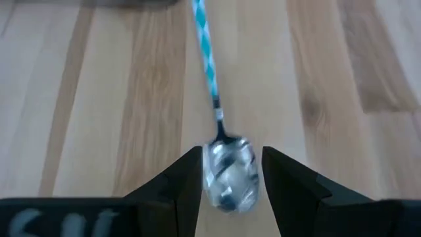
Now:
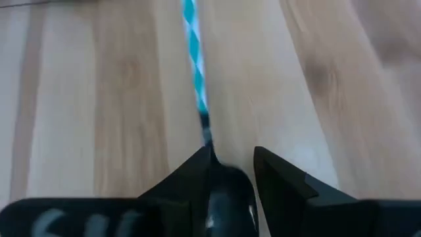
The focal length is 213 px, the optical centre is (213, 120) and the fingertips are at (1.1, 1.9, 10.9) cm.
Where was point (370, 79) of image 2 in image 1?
[352, 121]
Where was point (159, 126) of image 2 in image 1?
[177, 127]
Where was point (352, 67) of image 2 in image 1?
[340, 109]
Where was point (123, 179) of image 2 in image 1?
[141, 169]
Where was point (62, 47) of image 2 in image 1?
[103, 48]
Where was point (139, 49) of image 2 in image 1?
[170, 59]
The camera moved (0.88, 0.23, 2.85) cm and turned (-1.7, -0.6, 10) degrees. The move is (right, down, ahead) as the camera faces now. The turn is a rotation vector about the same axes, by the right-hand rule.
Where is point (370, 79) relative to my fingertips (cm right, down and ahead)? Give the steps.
Same point in image 1: (352, 121)
Lens distortion: small
With the camera's turn undone = (352, 121) rotated by (1.7, 0.6, -10) degrees = (353, 90)
Parallax in x = 353 - 370 = -17 px
Pixels from centre = 353 - 213 = 140 px
Depth = (focal length * move right - pixels from centre * move ahead) / parallax = (213 * 0.88 - 140 * 2.85) / (-17) = (187.44 - 399) / (-17) = -211.56 / (-17) = 12.4 cm
Right of the camera = (x - centre x) * depth / focal length = (370 - 213) * 12.4 / 213 = 9.1 cm
Down from the camera = (y - centre y) * depth / focal length = (79 - 120) * 12.4 / 213 = -2.4 cm
From the fingertips = (right, down, depth) - fingertips = (9.1, -2.4, 12.4) - (1.1, 1.9, 10.9) = (8.0, -4.3, 1.5) cm
Between the fingers? no
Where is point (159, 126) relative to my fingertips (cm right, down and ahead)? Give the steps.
Same point in image 1: (177, 127)
Lens distortion: small
With the camera's turn undone = (177, 127) rotated by (1.7, 0.6, -10) degrees = (181, 127)
Parallax in x = 181 - 159 = 22 px
Pixels from centre = 181 - 213 = -32 px
Depth = (focal length * move right - pixels from centre * move ahead) / parallax = (213 * 0.88 - (-32) * 2.85) / 22 = (187.44 - (-91.2)) / 22 = 278.64 / 22 = 12.7 cm
Right of the camera = (x - centre x) * depth / focal length = (159 - 213) * 12.7 / 213 = -3.2 cm
Down from the camera = (y - centre y) * depth / focal length = (126 - 120) * 12.7 / 213 = 0.4 cm
From the fingertips = (right, down, depth) - fingertips = (-3.2, 0.4, 12.7) - (1.1, 1.9, 10.9) = (-4.3, -1.5, 1.8) cm
Between the fingers? no
